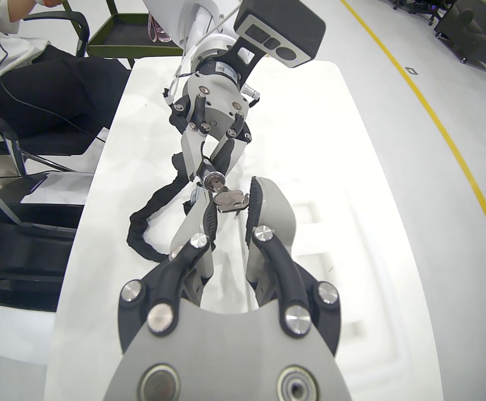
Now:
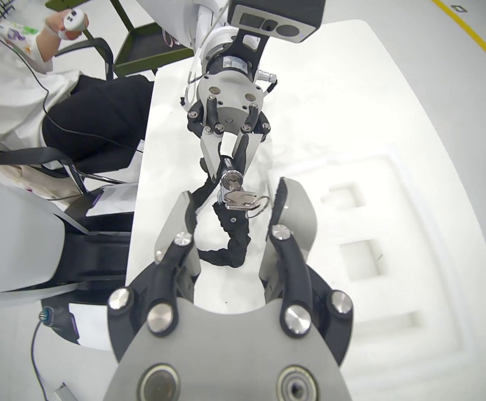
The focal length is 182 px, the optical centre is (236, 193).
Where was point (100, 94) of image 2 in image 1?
[67, 69]
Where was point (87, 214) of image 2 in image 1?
[22, 200]
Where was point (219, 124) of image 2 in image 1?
[205, 123]
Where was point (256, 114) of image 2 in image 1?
[241, 123]
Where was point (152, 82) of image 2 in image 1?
[128, 70]
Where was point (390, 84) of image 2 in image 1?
[351, 123]
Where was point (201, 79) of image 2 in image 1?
[192, 76]
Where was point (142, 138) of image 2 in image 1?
[107, 126]
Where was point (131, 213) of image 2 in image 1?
[78, 206]
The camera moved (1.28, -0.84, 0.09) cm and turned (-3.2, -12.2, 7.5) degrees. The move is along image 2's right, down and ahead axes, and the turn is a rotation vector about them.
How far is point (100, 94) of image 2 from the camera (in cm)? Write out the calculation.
Match in image 1: (67, 69)
Lens distortion: too large to triangulate
Estimated depth ≈ 49.1 cm
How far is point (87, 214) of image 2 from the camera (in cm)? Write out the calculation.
Match in image 1: (22, 200)
Lens distortion: too large to triangulate
Estimated depth ≈ 69.8 cm
